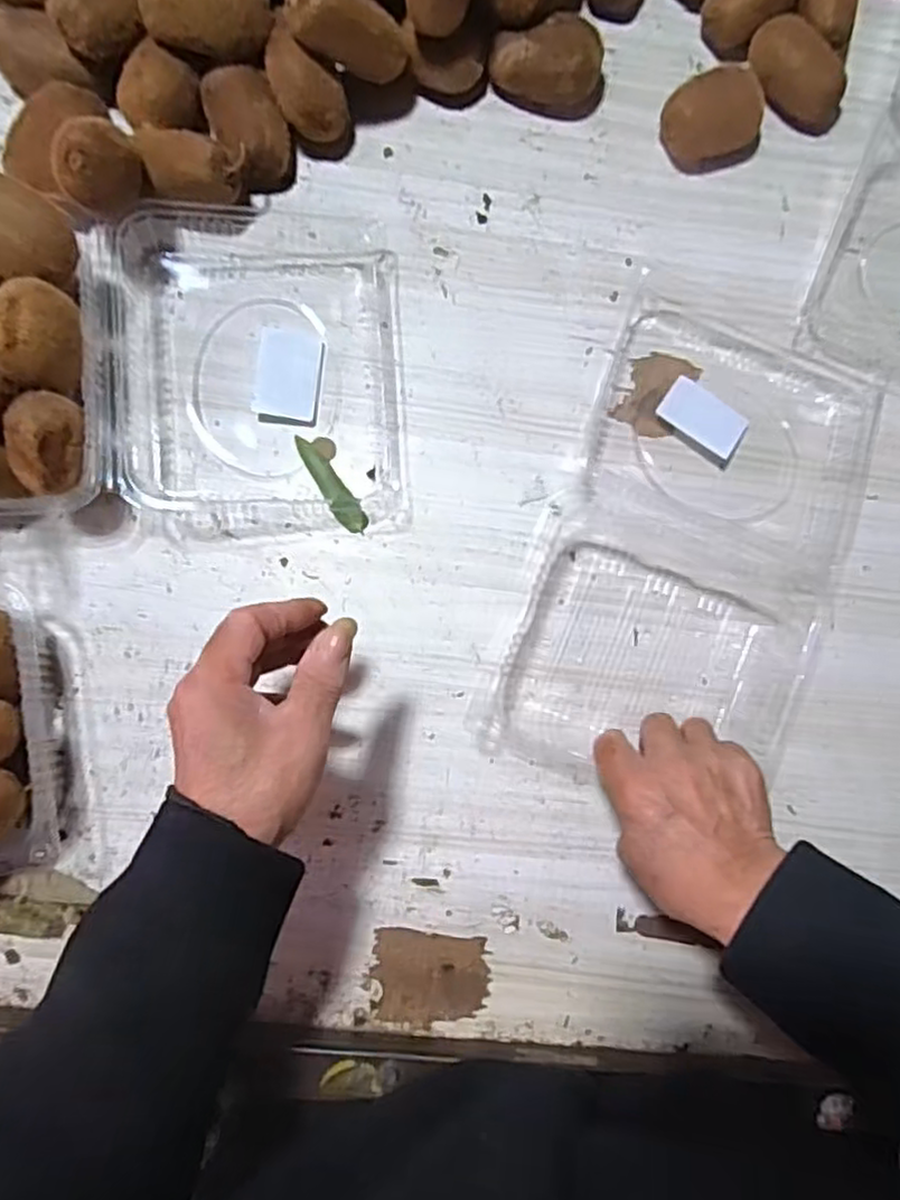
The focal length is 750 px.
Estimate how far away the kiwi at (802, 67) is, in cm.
53.9
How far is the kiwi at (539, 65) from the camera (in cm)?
52.2
